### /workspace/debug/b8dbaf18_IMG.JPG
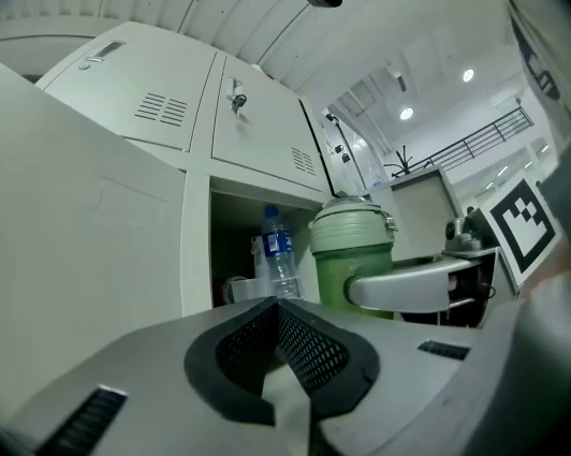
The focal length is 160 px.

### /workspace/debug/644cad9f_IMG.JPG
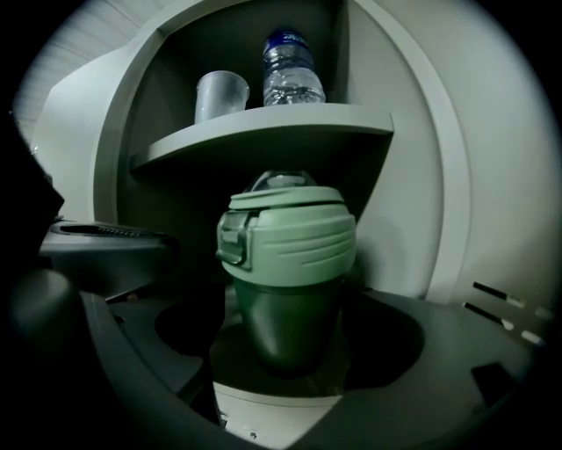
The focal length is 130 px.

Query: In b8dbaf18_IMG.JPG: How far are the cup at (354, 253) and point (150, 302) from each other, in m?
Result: 0.176
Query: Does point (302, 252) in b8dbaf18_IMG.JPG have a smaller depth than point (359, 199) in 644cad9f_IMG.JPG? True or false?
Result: false
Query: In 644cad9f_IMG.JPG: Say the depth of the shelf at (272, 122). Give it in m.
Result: 0.085
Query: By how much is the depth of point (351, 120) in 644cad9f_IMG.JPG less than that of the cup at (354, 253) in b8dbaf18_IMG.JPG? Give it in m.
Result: 0.055
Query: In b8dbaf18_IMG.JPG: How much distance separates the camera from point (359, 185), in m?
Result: 0.562
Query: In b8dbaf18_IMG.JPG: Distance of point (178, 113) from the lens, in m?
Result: 0.178
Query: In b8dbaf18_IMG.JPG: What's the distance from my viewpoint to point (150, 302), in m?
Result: 0.105
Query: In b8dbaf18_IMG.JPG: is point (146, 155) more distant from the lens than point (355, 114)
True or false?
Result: false
